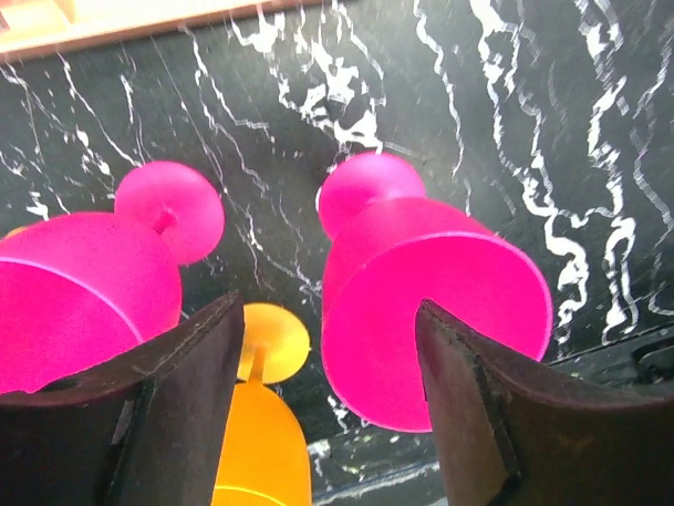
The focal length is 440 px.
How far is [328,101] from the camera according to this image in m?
0.275

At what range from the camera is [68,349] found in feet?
0.624

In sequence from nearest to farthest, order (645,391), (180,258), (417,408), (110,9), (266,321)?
(417,408) → (110,9) → (180,258) → (266,321) → (645,391)

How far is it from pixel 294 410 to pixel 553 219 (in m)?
0.258

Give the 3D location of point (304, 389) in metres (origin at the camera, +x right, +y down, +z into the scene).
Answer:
(-0.027, 0.114, 0.364)

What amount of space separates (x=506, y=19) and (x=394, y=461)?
36.9cm

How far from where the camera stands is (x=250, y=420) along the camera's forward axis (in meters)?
0.218

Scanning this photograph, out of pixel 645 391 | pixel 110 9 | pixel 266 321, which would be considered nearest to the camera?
pixel 110 9

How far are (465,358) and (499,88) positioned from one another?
238mm

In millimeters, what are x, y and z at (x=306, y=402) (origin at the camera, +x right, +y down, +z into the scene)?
(-26, 127, 370)

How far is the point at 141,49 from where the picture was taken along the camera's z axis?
0.257m

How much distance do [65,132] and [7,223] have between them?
0.267 ft

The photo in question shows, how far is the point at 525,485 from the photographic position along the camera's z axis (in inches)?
2.62

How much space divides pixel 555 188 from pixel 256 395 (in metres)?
0.244

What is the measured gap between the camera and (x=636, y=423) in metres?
0.043

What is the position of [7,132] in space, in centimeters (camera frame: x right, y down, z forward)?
(-21.0, -7.7, 27.1)

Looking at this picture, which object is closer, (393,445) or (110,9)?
(110,9)

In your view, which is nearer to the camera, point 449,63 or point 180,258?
point 449,63

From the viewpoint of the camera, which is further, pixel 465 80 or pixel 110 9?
pixel 465 80

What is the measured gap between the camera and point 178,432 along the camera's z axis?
8.9 cm

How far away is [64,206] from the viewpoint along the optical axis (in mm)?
292

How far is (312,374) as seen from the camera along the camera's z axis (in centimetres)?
35.9

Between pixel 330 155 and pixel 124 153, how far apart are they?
13.5 cm
